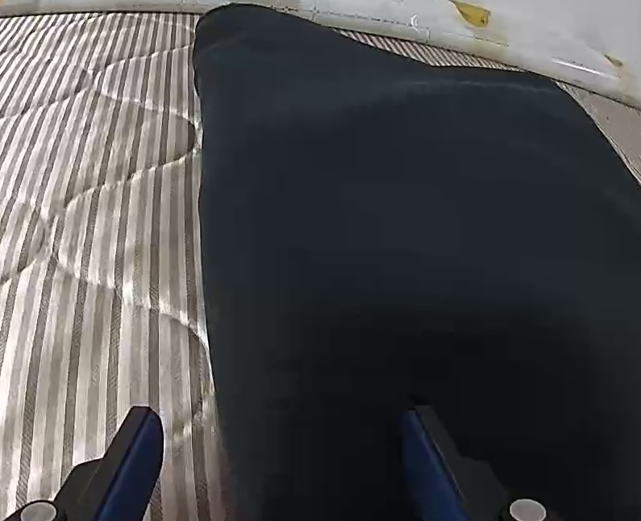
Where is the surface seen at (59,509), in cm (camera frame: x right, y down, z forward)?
(-4.4, 4.2, 6.8)

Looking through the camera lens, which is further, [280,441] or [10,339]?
[10,339]

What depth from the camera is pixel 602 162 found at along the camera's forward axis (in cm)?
25.5

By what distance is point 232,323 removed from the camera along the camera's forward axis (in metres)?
0.146

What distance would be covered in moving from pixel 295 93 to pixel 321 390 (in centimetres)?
15.5

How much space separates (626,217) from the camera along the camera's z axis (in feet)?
0.745

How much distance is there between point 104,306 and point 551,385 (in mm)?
172

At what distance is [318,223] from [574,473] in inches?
4.62

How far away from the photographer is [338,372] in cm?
13.2

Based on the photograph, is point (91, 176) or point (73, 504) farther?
point (91, 176)

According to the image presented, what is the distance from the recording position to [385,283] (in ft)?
0.501

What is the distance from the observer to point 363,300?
14.8cm

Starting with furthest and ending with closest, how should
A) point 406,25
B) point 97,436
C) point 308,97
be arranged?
point 406,25, point 308,97, point 97,436

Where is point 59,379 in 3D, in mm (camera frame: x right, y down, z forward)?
(-98, 44, 164)

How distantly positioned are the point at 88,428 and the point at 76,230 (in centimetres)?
10.1

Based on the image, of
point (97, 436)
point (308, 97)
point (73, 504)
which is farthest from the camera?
point (308, 97)

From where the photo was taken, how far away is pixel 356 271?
0.155m

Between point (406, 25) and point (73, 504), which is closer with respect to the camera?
point (73, 504)

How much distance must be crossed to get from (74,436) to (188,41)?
1.070 feet

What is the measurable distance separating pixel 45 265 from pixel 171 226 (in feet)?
0.205

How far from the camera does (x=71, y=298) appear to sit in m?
0.189

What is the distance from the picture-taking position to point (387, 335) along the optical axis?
0.141 m

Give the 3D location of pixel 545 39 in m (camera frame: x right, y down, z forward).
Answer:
(0.268, -0.263, 0.504)
